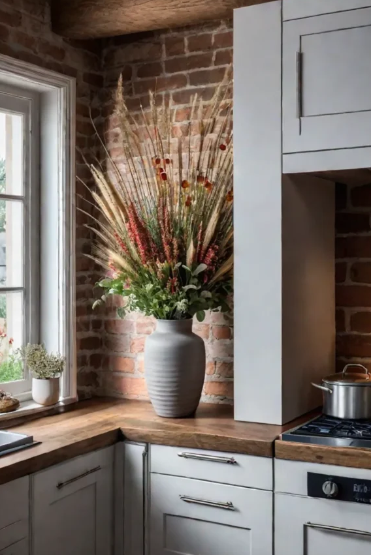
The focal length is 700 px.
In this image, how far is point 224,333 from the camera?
3388 mm

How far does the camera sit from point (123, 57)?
368cm

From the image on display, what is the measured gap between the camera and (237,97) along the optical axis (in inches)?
115

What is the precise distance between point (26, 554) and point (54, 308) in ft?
4.28

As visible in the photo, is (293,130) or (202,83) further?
(202,83)

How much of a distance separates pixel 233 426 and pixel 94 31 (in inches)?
78.5

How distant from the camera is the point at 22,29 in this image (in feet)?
10.6

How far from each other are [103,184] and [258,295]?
864mm

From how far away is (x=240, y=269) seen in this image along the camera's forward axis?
2.91m

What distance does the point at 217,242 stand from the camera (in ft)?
10.3

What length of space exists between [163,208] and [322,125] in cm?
76

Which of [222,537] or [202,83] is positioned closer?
[222,537]

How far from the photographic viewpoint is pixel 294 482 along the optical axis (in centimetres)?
256

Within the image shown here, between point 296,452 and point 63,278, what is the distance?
1503 mm

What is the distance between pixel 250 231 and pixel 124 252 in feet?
1.90

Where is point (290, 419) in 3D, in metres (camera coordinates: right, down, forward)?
(0.43, 0.58, 2.89)

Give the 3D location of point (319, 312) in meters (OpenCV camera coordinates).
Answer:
(0.59, 0.16, 3.10)

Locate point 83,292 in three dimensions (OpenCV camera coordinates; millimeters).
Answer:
(-528, 77, 3648)

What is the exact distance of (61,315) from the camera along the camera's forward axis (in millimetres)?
3480

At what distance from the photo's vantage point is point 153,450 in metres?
2.86
